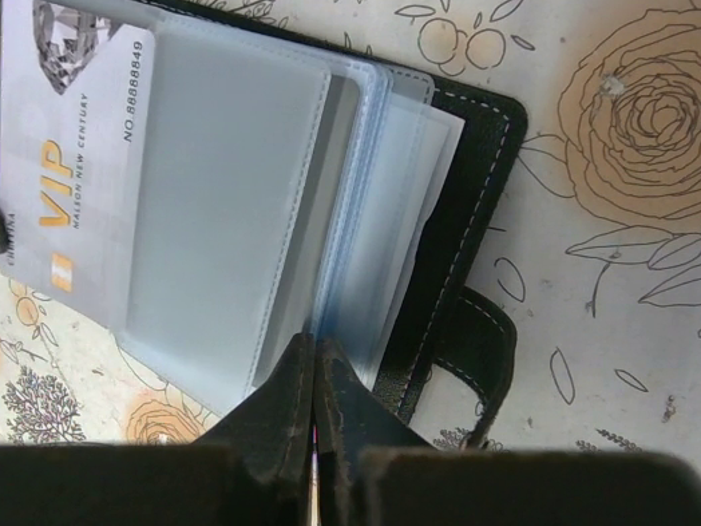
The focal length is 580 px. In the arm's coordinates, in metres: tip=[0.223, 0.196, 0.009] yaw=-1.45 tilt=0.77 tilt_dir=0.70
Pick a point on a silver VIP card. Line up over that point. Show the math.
Silver VIP card: pixel (58, 151)
Where the gripper would land: (331, 339)
Gap right in the image ≈ -0.078 m
Gap up in the image ≈ 0.050 m
Image right, in the arm's axes = (cos(yaw), sin(yaw)) = (cos(-1.45), sin(-1.45)) = (0.121, -0.993)
Image up, in the arm's axes = (-sin(yaw), cos(yaw)) = (0.993, 0.121)
Move = gap right × image right + gap up × image up = -0.078 × (0.121, -0.993) + 0.050 × (0.993, 0.121) = (0.040, 0.084) m
Goal = tip + move = (0.223, 0.196) + (0.040, 0.084) = (0.263, 0.280) m
Distance to move = √(0.040² + 0.084²) = 0.093 m
Lined up before the move (within 0.02 m)? 0.093 ≥ 0.02, so no
